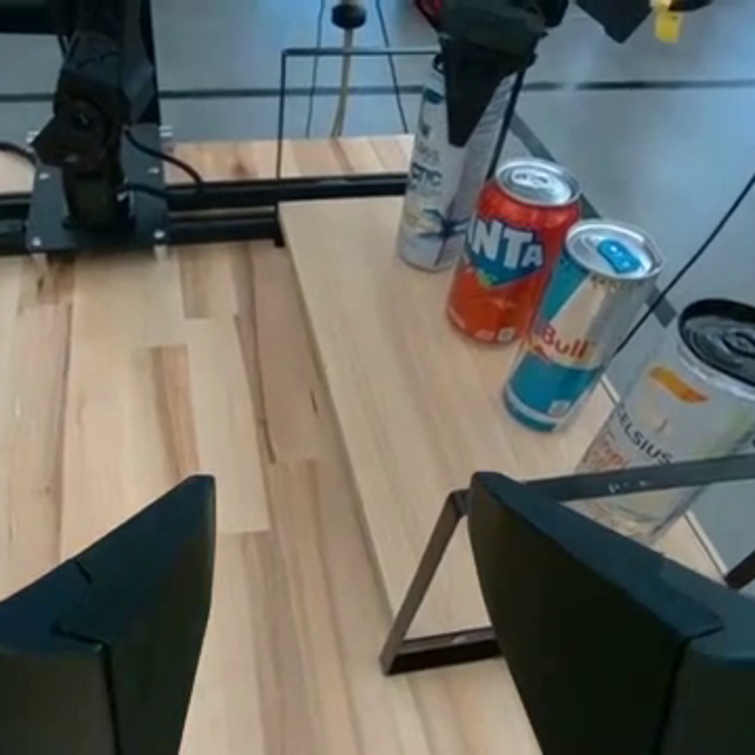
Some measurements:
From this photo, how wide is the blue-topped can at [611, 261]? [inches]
~1.9in
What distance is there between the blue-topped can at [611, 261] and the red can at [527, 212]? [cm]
~7.3cm
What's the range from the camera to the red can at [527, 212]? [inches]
~16.6in
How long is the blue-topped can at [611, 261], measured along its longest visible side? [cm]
~13.7cm
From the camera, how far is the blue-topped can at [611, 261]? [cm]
~36.4cm
